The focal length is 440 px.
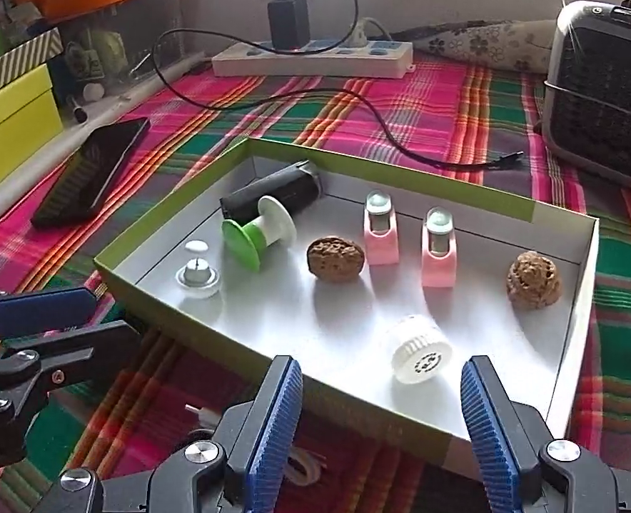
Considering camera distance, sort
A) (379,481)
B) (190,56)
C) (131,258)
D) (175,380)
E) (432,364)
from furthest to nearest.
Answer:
(190,56) → (131,258) → (175,380) → (432,364) → (379,481)

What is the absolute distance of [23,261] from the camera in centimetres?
30.1

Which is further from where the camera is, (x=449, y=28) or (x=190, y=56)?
(x=190, y=56)

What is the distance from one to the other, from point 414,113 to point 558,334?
26.0 centimetres

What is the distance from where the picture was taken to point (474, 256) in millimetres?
239

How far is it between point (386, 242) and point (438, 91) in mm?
276

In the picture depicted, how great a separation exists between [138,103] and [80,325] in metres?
0.44

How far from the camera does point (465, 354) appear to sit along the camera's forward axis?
0.636 ft

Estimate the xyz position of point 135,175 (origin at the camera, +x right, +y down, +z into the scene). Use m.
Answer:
(-0.163, -0.072, 0.369)

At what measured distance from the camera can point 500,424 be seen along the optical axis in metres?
0.08

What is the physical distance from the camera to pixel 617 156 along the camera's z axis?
0.26 meters

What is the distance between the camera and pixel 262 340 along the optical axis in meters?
0.22

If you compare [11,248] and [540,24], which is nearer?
[11,248]

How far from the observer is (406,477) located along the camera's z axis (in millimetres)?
157

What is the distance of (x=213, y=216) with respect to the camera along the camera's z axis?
298mm

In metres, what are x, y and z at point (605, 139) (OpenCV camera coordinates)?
(0.208, -0.087, 0.260)

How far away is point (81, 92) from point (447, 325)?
2.107 ft

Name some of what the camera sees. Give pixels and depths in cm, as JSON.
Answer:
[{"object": "phone", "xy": [91, 180], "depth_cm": 35.3}, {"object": "small heater", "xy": [624, 93], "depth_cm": 23.4}, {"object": "white ribbed cap", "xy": [417, 349], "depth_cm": 17.0}]
